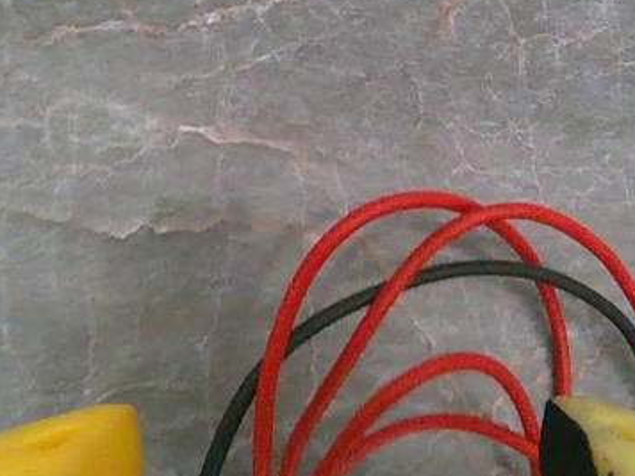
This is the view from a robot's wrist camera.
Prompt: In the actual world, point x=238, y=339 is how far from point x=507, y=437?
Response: 0.06 meters

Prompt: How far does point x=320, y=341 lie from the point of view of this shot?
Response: 0.15 meters

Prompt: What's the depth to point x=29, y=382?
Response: 0.14 meters

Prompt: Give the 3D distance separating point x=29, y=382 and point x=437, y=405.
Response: 0.08 meters

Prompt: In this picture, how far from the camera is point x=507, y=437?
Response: 0.15 meters

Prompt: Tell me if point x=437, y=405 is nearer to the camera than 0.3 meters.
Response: Yes

